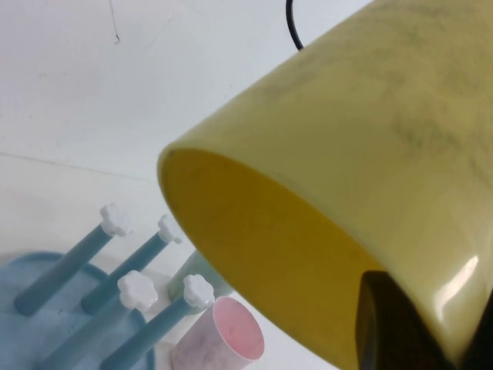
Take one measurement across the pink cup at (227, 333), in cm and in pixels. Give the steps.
True size ~ 8.7 cm
Endpoints: (186, 333), (261, 333)
Apparent size = 261 - 186 = 75 px
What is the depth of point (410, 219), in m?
0.081
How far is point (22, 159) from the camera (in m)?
0.608
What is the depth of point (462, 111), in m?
0.092
